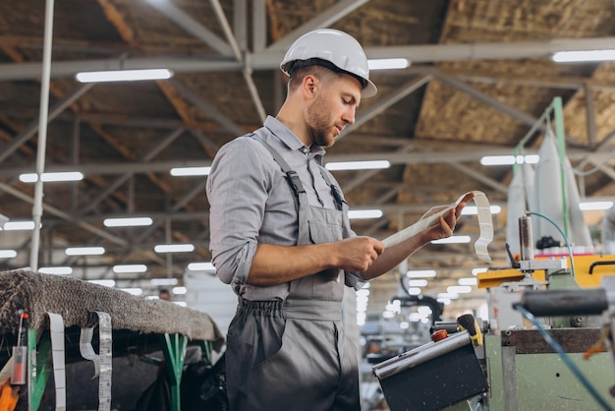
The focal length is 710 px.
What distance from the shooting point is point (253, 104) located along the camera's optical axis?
1054 centimetres

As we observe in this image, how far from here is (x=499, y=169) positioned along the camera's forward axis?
1332cm

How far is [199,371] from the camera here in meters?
3.70

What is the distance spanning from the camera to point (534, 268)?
8.48ft

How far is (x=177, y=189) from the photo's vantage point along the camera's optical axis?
14.9 metres

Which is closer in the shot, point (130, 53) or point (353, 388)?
point (353, 388)

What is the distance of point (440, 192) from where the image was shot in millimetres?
14469

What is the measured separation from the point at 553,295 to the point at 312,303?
0.96 metres

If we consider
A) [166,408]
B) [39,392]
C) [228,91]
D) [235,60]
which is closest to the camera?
[39,392]

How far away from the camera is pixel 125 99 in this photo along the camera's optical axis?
420 inches

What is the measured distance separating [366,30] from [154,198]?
8492 mm

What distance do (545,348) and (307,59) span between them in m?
1.12

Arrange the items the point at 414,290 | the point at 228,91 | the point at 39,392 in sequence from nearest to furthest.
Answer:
1. the point at 39,392
2. the point at 228,91
3. the point at 414,290

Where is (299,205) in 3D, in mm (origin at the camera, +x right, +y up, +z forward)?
(-23, 1, 1934)

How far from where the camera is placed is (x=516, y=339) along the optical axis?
2107 mm

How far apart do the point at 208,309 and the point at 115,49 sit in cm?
349

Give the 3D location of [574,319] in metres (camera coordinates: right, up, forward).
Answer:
(0.90, -0.38, 2.41)

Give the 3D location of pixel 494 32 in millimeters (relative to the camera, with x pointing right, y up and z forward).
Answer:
(2232, 2056, 8477)

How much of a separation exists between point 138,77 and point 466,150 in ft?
17.8

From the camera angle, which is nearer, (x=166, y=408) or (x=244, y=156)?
(x=244, y=156)

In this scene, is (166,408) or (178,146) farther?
(178,146)

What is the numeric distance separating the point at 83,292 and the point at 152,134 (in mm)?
10414

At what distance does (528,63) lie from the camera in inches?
362
